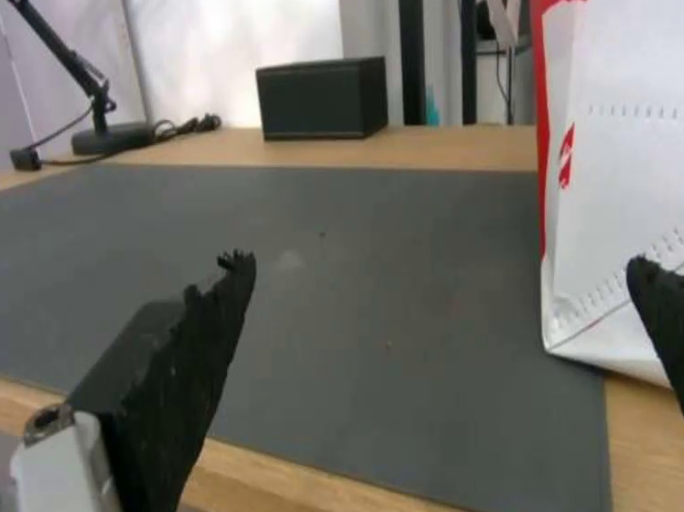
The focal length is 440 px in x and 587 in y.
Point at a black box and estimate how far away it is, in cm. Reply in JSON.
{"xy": [333, 99], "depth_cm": 74.3}
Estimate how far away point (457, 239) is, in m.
0.399
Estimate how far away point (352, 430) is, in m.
0.220
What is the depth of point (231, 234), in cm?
44.8
